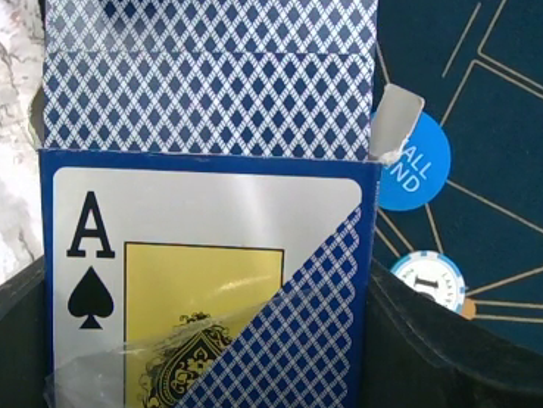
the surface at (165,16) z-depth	10.8cm.
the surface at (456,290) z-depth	28.8cm.
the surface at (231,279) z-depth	11.3cm.
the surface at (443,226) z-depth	28.8cm.
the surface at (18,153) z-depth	27.0cm.
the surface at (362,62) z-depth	10.8cm.
